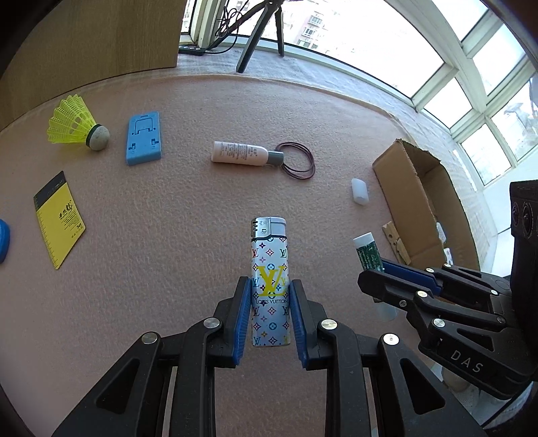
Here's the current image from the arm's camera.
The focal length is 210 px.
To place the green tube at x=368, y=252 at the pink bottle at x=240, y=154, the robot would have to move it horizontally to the left in the image.
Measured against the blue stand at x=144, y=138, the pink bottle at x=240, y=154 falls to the right in the image.
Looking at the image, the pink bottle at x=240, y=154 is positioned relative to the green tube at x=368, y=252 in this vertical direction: up.
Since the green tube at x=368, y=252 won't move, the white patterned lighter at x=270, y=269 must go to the right in the image to meet it.
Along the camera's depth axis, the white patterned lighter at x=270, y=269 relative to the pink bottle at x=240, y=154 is closer.
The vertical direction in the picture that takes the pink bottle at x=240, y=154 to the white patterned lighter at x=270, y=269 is down.
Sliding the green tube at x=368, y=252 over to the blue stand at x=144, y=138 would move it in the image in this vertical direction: up.
